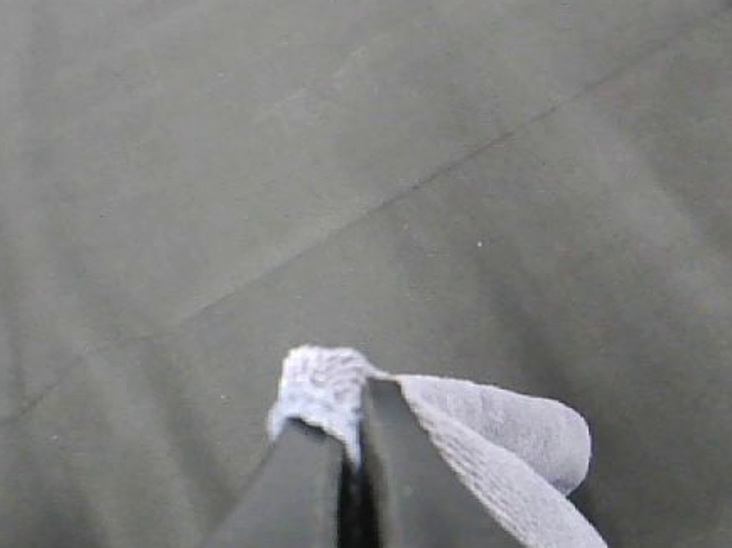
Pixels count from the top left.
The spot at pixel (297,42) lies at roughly 0.638 metres from the camera.
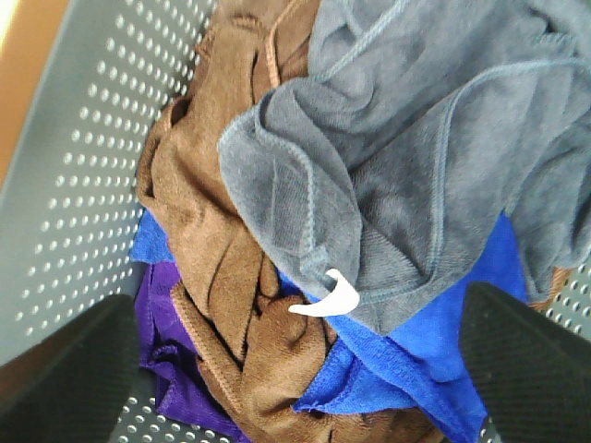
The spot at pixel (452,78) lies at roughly 0.227 metres from the camera.
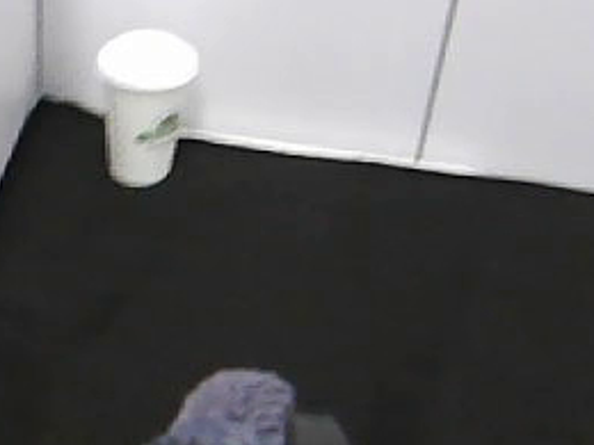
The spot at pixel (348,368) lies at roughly 0.901 metres from the camera.
